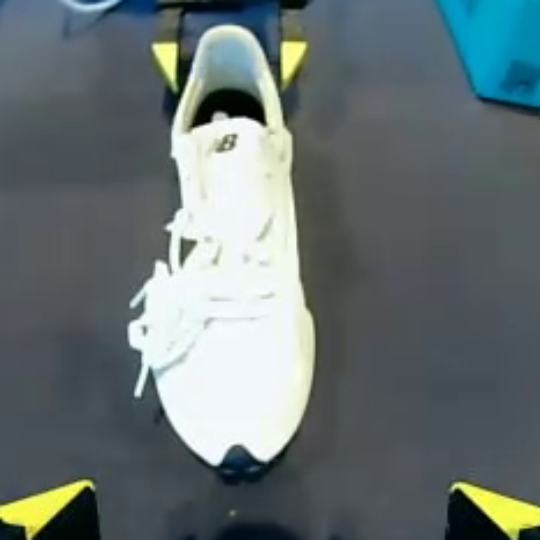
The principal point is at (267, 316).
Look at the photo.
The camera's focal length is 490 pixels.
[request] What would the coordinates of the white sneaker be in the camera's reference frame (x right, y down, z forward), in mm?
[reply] [-28, 11, 267]
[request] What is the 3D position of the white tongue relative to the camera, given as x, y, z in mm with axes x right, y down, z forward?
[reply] [-26, -105, 288]
